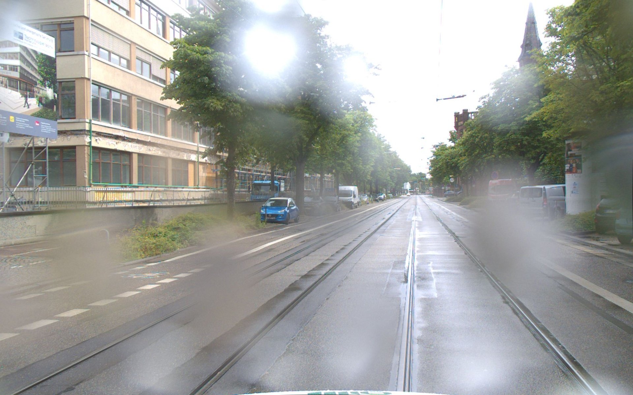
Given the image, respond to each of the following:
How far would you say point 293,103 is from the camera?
119 feet

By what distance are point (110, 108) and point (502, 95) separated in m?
31.7

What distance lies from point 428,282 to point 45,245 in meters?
13.1

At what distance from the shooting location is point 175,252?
1596 centimetres

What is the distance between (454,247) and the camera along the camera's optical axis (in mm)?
14974

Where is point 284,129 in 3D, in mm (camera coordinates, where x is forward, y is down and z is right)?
(32928, -3842, -2337)

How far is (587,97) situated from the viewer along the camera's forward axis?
2227cm

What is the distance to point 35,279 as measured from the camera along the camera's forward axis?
10789 millimetres

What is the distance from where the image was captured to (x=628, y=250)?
13.6 metres

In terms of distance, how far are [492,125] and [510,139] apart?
291cm

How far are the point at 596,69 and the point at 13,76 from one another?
2224 centimetres

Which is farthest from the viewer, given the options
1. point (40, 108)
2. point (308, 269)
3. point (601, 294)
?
point (40, 108)

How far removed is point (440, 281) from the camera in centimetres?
917

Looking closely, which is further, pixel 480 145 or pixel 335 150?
pixel 480 145

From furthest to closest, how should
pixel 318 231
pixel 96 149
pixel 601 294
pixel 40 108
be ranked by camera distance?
pixel 96 149, pixel 318 231, pixel 40 108, pixel 601 294

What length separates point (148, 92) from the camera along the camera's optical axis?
42738mm

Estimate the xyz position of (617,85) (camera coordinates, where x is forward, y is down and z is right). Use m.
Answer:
(20.19, -3.94, 11.21)

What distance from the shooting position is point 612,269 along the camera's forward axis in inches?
415

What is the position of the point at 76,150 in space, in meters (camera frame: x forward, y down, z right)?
(35.07, -2.75, -16.15)

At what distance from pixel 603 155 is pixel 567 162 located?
2631mm

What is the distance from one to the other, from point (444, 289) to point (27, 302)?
21.6 ft

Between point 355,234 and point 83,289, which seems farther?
point 355,234
